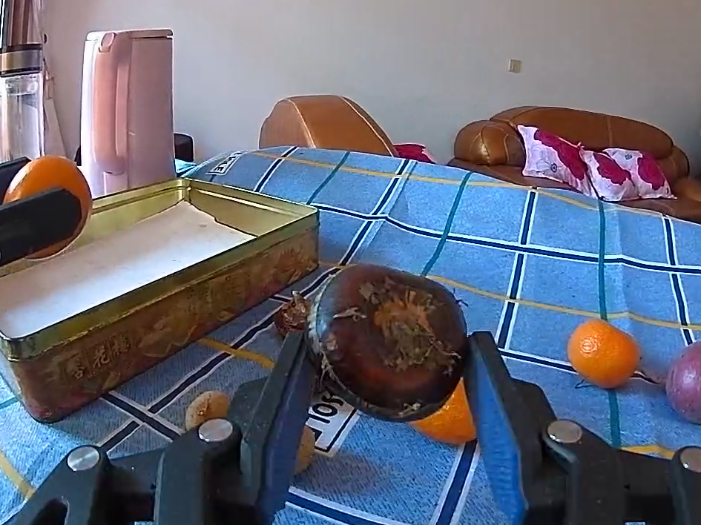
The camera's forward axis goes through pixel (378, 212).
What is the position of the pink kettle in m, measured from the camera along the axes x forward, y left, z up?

(0.467, 0.308, 0.140)

